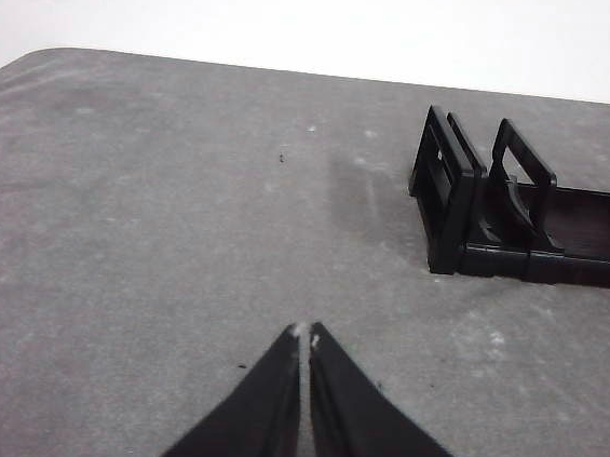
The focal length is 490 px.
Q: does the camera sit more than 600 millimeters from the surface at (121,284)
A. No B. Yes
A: A.
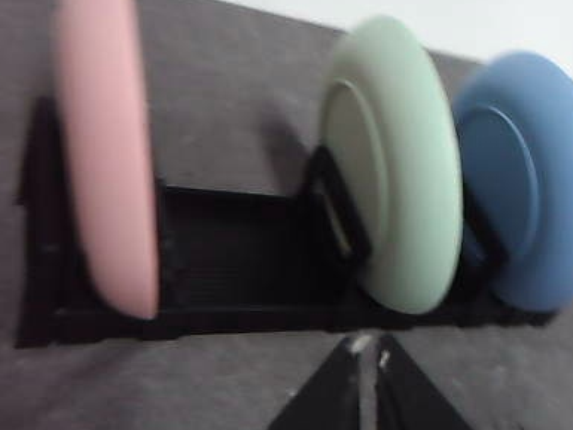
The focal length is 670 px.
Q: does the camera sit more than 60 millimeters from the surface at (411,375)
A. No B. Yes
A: B.
